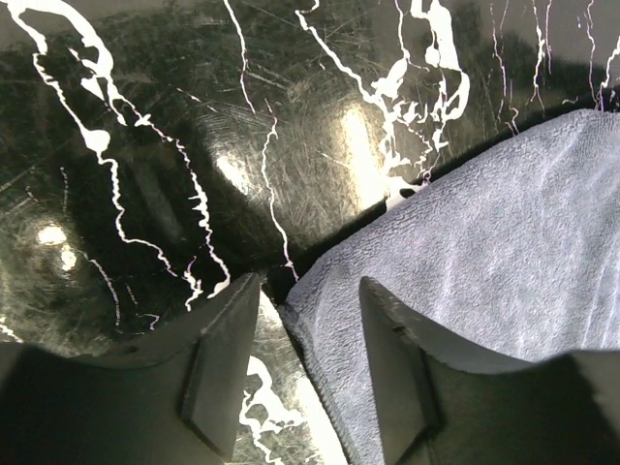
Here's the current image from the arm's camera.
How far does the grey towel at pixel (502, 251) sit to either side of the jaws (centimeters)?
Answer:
right: 10.3 cm
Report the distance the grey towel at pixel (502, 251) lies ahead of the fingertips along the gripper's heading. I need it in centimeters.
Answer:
roughly 4.2 cm
